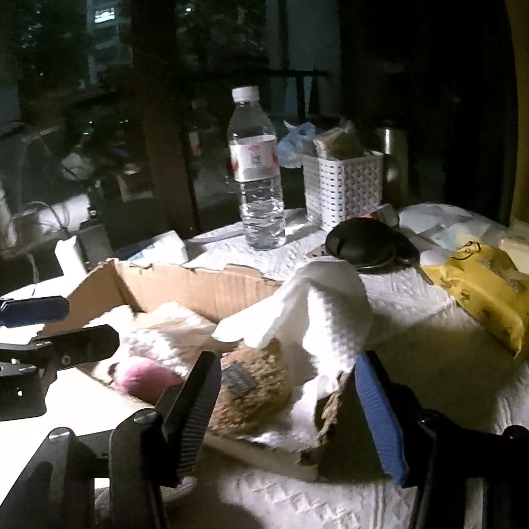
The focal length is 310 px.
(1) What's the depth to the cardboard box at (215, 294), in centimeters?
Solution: I'd estimate 26.8 cm.
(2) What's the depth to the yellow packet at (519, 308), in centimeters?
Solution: I'd estimate 21.9 cm.
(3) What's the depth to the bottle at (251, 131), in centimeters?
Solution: I'd estimate 35.3 cm.
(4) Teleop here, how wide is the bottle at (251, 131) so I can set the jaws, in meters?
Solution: Around 0.060 m across.
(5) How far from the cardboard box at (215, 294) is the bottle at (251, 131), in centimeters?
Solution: About 21.4 cm, straight-line.
